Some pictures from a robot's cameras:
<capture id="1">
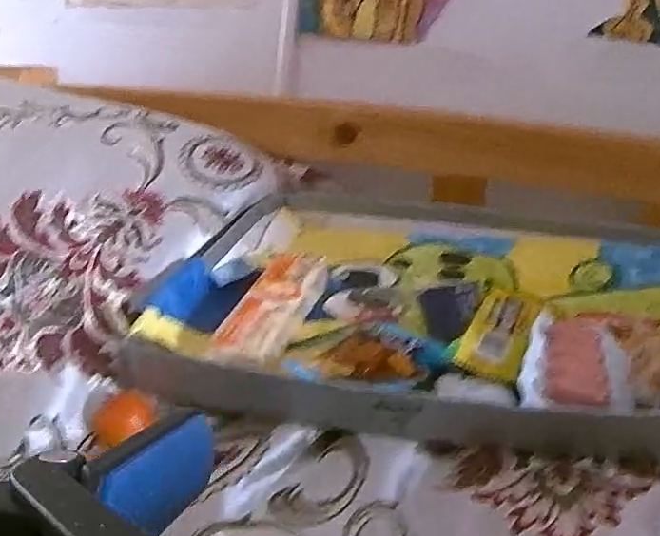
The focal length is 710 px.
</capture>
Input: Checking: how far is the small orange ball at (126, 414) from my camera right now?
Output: It's 40.3 cm away.
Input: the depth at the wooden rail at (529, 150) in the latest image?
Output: 58.9 cm.
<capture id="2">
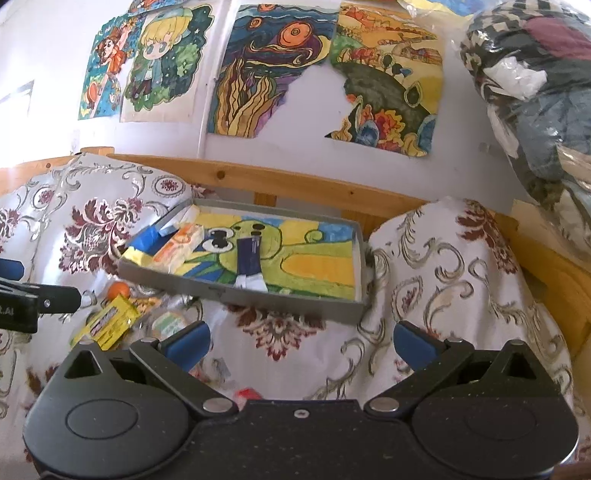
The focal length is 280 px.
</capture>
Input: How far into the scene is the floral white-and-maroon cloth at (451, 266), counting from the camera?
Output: Looks like 32.4 cm.
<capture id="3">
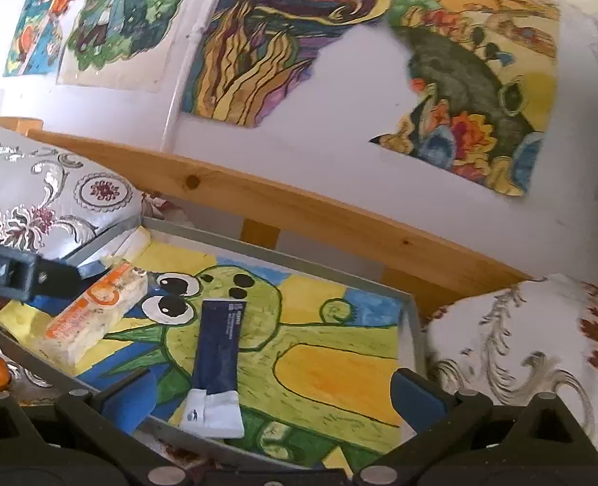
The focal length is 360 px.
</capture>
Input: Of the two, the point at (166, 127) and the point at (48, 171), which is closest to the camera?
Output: It looks like the point at (48, 171) is nearer.
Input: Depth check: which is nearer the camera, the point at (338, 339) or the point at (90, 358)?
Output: Closer: the point at (90, 358)
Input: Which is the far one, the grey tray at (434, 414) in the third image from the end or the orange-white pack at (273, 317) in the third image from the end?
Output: That's the orange-white pack.
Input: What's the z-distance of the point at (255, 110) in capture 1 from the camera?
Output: About 66.6 cm from the camera.
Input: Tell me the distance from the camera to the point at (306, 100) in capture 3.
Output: Approximately 49.0 cm.
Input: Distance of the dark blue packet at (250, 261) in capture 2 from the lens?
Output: The depth is 42.7 cm.
